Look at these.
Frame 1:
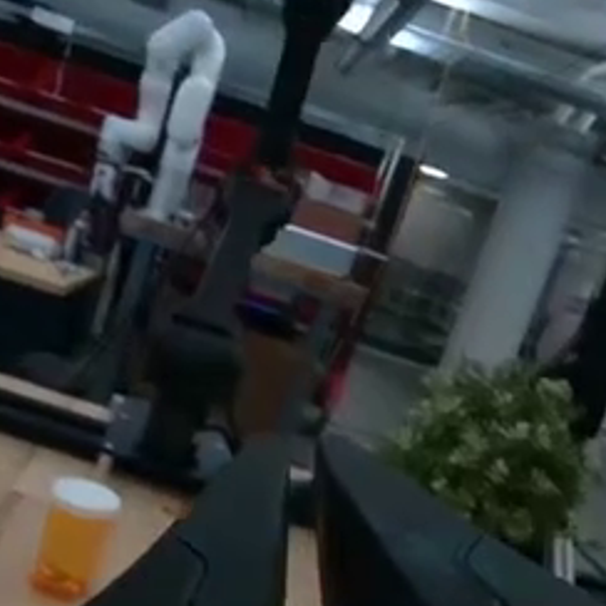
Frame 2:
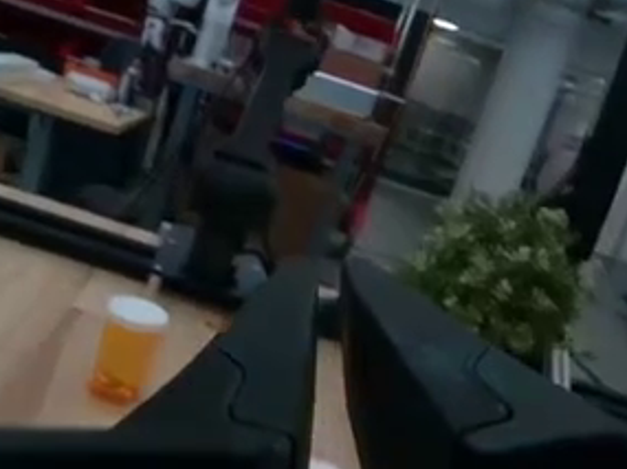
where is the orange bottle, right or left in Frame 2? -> Left
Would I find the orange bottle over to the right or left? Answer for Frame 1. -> Left
